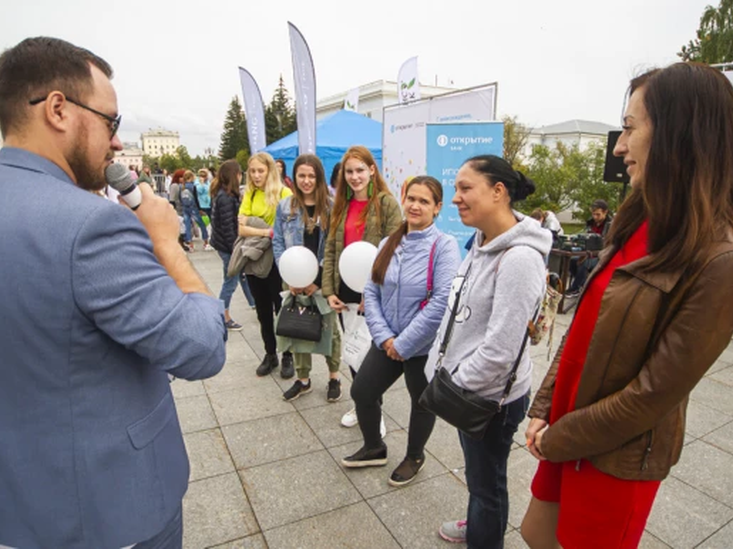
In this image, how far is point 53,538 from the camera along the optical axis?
1141mm

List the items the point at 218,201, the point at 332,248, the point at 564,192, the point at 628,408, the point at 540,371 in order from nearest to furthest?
the point at 628,408
the point at 332,248
the point at 540,371
the point at 218,201
the point at 564,192

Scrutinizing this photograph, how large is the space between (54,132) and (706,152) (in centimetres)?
160

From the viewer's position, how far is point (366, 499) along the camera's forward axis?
8.68ft

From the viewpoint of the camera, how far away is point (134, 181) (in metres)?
1.29

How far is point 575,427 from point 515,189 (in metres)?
1.13

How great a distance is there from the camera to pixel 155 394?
4.06 ft

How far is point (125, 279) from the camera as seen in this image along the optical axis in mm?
1008

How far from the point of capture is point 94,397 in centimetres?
108

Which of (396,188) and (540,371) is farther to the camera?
(396,188)

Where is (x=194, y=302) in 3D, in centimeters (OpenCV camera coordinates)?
(-42, 7, 113)

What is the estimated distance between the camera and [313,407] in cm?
376

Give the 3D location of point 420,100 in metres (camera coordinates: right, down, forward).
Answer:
(0.88, -2.80, 7.22)

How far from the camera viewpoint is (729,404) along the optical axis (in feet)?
12.4

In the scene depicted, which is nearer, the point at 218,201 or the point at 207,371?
the point at 207,371

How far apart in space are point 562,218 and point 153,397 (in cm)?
3164

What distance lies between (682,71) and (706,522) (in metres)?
2.54

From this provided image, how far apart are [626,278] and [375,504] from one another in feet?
6.67

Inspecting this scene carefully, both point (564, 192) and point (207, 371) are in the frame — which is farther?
point (564, 192)

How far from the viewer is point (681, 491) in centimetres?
268

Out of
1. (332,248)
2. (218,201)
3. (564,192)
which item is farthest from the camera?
(564,192)

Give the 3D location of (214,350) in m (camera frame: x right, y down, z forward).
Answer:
(-0.37, 0.19, 1.14)

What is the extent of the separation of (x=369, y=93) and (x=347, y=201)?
4461cm
